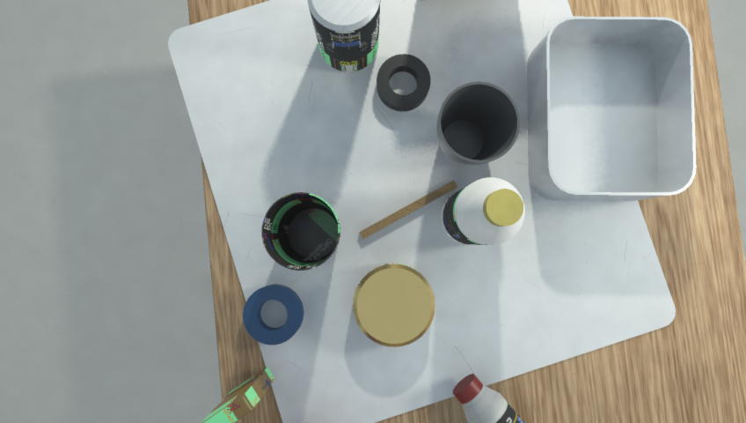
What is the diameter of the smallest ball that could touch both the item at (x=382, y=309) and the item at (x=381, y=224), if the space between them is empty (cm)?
3.3 cm.
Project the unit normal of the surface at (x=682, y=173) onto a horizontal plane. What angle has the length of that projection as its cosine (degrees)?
0 deg.
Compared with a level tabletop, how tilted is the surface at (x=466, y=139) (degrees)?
0 deg.
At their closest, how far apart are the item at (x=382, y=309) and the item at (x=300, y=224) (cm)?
4.1 cm.
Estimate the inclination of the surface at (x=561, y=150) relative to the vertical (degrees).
90 deg.
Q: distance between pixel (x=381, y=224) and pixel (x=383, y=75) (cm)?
16.1 cm.
